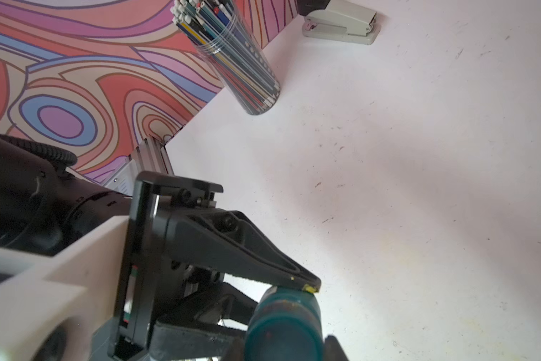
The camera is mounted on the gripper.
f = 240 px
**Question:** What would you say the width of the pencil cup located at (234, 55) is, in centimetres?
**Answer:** 8.0 cm.

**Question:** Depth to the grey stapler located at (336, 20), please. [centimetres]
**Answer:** 40.3 cm.

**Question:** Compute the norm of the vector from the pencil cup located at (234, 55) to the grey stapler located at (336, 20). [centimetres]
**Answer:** 18.6 cm.

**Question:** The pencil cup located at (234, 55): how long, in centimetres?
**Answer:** 14.0 cm.

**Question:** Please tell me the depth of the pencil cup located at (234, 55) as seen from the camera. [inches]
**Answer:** 14.4 in.

